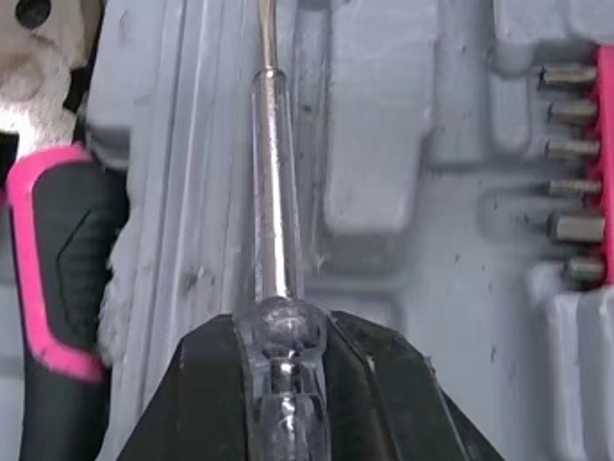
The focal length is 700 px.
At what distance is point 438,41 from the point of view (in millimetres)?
142

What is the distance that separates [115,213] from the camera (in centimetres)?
12.7

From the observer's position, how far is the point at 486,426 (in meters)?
0.121

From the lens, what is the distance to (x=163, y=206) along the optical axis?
12.5cm

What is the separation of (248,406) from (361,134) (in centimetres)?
7.2

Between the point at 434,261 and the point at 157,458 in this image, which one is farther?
the point at 434,261

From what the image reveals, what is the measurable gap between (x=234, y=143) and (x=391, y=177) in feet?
0.095

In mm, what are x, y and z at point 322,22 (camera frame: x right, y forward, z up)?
(3, 142, 41)

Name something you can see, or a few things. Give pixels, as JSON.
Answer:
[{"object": "slim clear-handled screwdriver", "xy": [266, 161]}]

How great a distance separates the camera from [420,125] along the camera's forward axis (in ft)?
0.440

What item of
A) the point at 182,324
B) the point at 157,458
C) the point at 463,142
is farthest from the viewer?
the point at 463,142

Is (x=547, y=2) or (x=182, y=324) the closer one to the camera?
(x=182, y=324)

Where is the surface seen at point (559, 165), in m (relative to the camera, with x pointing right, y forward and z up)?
(0.046, 0.137, 0.012)

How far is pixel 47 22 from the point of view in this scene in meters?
0.140

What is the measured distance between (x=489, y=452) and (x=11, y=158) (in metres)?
0.105

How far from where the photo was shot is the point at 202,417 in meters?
0.070

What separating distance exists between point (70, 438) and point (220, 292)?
35 mm

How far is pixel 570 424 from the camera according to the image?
118mm
